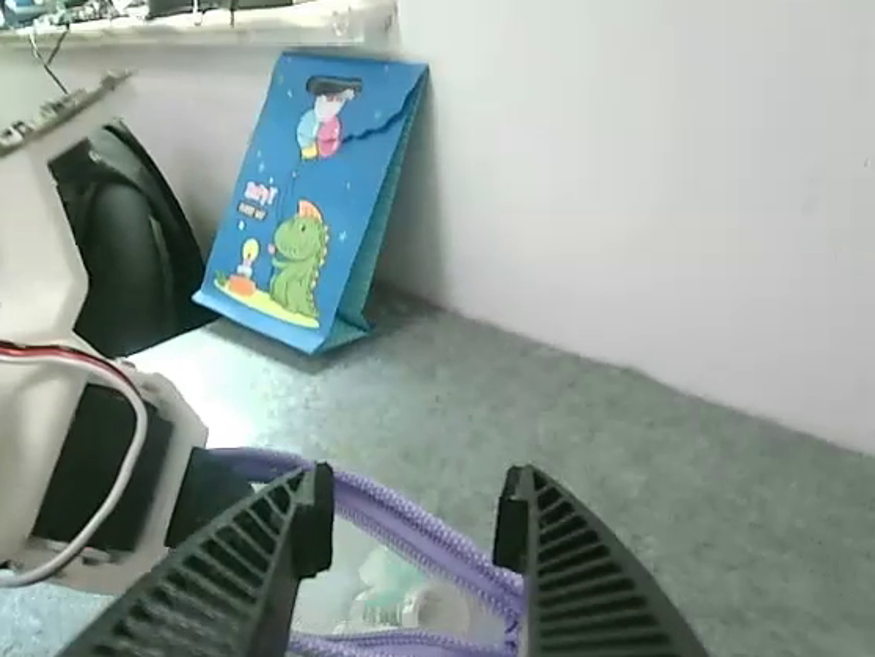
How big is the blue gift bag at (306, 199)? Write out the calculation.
True span ≈ 27.9 cm
Edge pixels: (275, 338), (339, 56)
Span in pixels = √((339 − 275)² + (338 − 56)²) = 289 px
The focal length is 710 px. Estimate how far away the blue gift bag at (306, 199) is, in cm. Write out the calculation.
Depth = focal length × true span ÷ span in pixels = 710 × 27.9 ÷ 289 = 68.5 cm
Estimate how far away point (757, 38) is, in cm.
41.4
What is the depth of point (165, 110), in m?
1.013
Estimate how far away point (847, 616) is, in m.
0.357
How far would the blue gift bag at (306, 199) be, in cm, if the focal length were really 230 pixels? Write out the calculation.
Depth = focal length × true span ÷ span in pixels = 230 × 27.9 ÷ 289 = 22.2 cm
